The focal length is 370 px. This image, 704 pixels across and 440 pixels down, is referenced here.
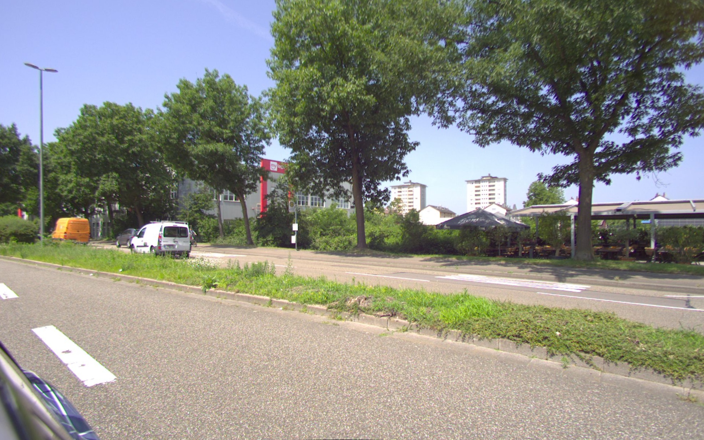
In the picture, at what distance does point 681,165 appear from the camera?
14142 mm

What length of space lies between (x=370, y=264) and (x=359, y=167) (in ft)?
22.6

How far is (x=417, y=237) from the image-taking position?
25.5 m

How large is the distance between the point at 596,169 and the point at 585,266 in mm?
3839

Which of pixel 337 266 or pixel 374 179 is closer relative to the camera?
pixel 337 266

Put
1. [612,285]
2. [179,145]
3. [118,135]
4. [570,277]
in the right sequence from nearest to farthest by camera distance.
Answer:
[612,285]
[570,277]
[179,145]
[118,135]

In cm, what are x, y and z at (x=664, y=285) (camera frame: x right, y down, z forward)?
(863, 177, 993)

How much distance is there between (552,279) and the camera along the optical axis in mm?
11782

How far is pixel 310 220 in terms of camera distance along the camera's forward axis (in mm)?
38042

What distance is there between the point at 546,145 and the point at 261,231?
23.9 metres

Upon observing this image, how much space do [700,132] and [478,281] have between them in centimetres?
984

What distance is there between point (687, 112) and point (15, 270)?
25.2 m

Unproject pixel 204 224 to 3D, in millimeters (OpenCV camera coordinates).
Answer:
(-18618, 698, 47953)

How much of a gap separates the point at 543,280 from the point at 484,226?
9635 mm

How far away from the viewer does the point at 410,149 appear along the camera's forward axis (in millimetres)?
18441

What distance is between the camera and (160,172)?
47574 millimetres

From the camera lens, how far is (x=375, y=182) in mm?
24199

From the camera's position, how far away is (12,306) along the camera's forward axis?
277 inches

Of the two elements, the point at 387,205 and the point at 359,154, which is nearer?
the point at 359,154

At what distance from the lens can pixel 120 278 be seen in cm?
1013

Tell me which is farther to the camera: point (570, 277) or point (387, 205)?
point (387, 205)

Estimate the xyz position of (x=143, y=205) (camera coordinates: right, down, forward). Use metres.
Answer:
(-24.02, -1.50, 43.35)

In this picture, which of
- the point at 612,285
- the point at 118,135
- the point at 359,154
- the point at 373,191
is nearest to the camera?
the point at 612,285
